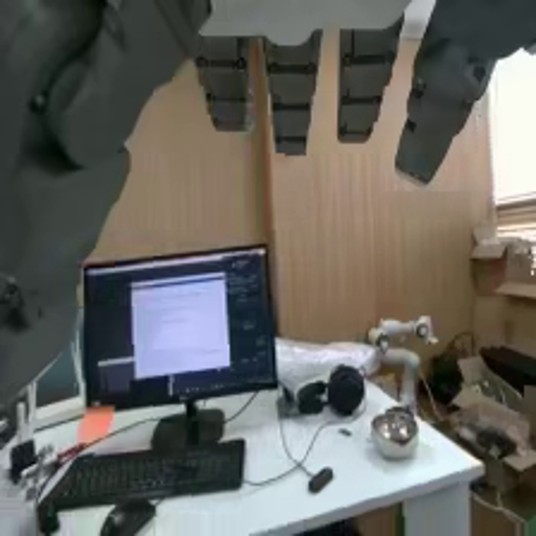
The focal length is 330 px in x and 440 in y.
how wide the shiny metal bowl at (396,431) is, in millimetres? Approximately 106 millimetres
